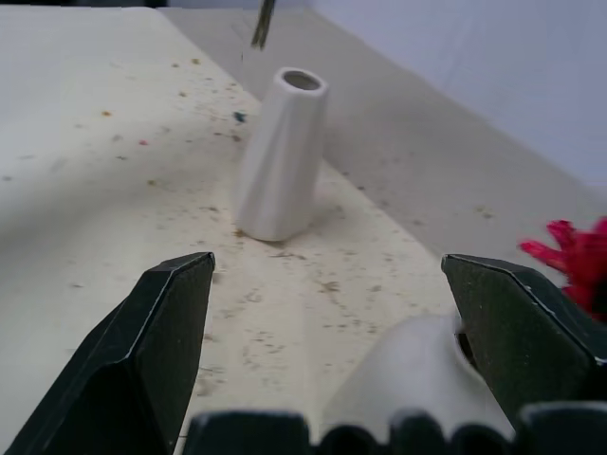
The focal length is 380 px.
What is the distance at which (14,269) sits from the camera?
262mm

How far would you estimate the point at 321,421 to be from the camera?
24.7 cm

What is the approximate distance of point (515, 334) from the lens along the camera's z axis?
7.3 cm

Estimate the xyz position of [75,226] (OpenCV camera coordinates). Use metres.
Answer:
(-0.182, 0.000, 0.302)

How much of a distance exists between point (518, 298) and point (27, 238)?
32.6 cm

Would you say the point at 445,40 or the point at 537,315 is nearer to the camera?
the point at 537,315

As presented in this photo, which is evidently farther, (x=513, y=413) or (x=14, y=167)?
(x=14, y=167)

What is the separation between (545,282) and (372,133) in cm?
48.9

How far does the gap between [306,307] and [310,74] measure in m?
0.182

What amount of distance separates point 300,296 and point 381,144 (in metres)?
0.294

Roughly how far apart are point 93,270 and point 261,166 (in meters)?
0.149

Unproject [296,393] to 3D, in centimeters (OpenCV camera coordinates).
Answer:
(-0.2, 11.4, 25.5)

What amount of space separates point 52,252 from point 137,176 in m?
0.108

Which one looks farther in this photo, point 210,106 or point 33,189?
point 210,106

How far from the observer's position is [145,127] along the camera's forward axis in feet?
1.361

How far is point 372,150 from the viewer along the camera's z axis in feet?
1.656

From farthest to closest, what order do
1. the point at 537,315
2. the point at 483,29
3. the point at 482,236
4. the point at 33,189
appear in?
the point at 483,29, the point at 482,236, the point at 33,189, the point at 537,315

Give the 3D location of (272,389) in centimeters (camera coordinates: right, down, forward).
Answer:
(-1.8, 11.0, 25.3)

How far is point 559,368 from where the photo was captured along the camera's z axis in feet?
0.205

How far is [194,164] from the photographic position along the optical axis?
392 mm

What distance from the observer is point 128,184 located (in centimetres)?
34.8

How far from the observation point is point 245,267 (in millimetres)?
318

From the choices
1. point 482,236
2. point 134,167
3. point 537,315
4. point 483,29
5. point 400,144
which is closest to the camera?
point 537,315
